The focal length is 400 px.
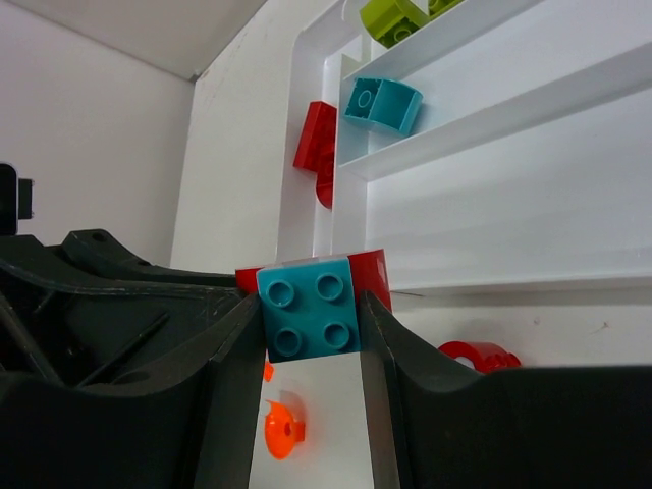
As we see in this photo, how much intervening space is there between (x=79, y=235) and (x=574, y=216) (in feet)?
0.853

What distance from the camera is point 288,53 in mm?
508

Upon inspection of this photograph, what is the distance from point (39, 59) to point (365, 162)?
715 millimetres

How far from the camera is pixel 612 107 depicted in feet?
0.673

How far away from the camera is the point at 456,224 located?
267 mm

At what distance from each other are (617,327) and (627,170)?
0.077m

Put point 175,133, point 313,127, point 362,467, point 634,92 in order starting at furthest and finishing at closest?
1. point 175,133
2. point 313,127
3. point 362,467
4. point 634,92

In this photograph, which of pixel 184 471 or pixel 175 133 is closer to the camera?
pixel 184 471

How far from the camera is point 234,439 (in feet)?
0.301

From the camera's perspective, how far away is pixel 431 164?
0.292 metres

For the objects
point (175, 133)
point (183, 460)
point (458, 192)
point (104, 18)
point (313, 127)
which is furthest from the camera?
point (175, 133)

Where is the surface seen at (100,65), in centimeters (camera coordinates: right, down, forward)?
(-43.7, -34.9, 76.4)

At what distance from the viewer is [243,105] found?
0.595 metres

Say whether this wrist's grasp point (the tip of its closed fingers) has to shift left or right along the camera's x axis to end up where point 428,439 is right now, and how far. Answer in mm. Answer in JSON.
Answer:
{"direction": "right", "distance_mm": 19}

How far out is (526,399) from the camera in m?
0.033

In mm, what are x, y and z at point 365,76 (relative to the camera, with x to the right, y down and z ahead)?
(28, -127, 298)

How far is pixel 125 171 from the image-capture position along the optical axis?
0.775 meters

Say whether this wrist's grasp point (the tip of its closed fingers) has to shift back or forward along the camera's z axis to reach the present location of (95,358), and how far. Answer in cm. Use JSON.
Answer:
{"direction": "forward", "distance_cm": 2.1}

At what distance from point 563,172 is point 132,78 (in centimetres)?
83.6

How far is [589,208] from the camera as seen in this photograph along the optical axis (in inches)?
8.11

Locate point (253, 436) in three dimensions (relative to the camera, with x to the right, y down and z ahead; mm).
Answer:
(-21, 54, 113)

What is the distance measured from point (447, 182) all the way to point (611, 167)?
9.8cm

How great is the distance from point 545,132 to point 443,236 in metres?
0.087

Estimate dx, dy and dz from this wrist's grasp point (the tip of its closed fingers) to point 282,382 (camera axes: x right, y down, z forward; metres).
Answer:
(-0.040, 0.115, 0.250)

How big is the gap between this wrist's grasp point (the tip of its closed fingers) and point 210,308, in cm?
4.2

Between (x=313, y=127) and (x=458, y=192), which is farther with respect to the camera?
(x=313, y=127)

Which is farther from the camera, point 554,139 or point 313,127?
point 313,127
